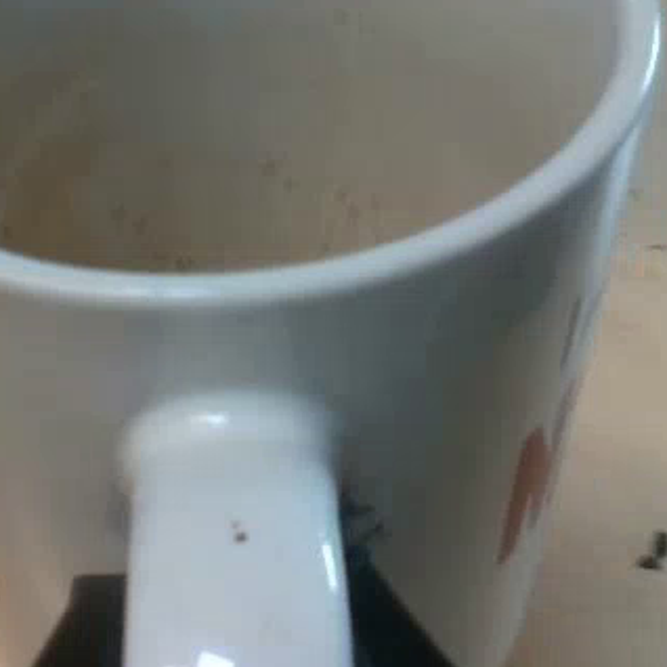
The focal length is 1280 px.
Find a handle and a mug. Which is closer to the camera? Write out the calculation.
Handle: at (240, 659), depth ~ 8.7 cm
Mug: at (217, 154), depth ~ 17.4 cm
Depths: 8.7 < 17.4
Answer: handle
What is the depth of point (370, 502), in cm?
11.9
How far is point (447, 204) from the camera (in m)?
0.160
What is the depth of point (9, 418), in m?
0.113
